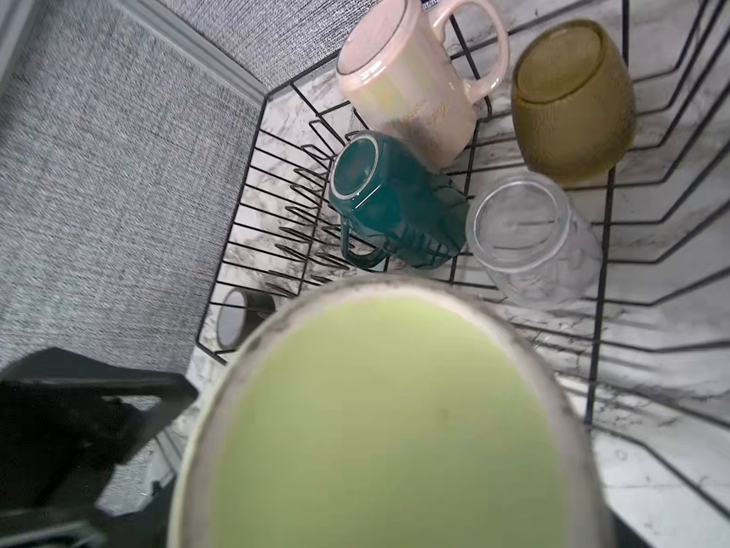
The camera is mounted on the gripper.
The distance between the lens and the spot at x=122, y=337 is 653 millimetres.
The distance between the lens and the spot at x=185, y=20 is 637 millimetres.
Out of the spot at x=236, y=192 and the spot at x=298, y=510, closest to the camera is the spot at x=298, y=510.
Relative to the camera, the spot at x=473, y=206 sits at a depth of 183 millimetres.
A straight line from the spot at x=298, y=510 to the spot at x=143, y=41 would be 858 millimetres long.
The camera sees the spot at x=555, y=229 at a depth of 160 millimetres.
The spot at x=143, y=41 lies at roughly 623 millimetres from the camera.
